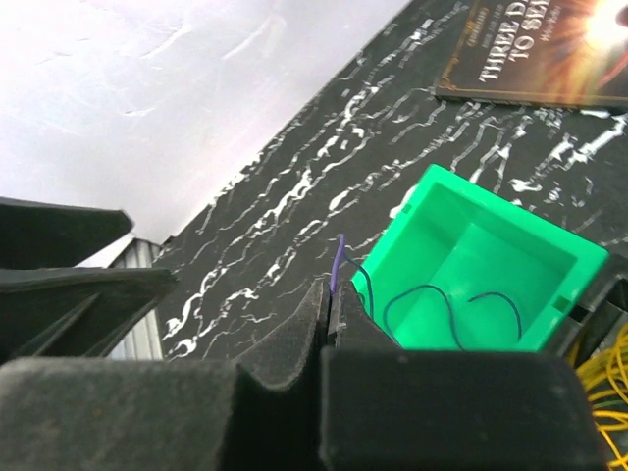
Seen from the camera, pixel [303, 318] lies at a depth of 4.1 inches.
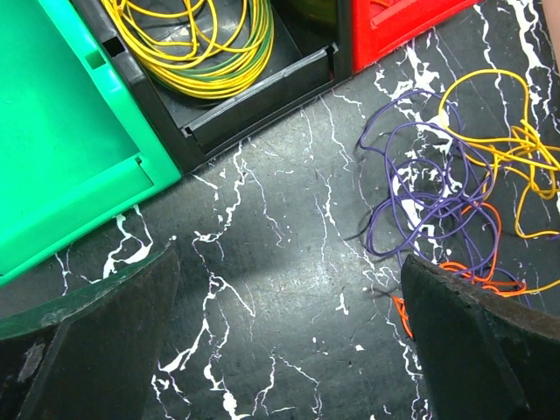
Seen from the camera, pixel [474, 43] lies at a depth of 11.1 inches.
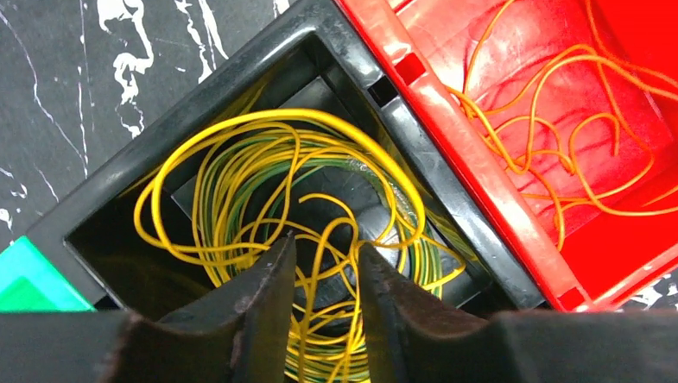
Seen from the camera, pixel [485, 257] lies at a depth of 4.7 inches.
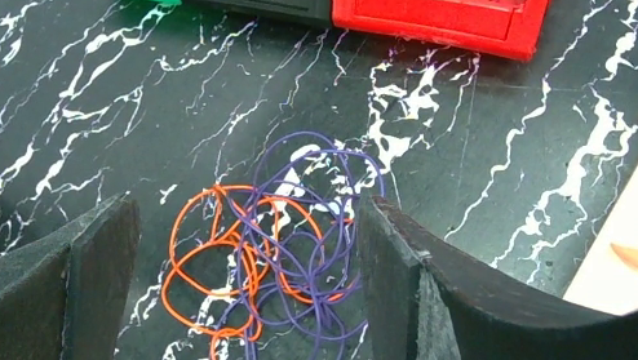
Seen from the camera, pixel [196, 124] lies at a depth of 15.2 inches.
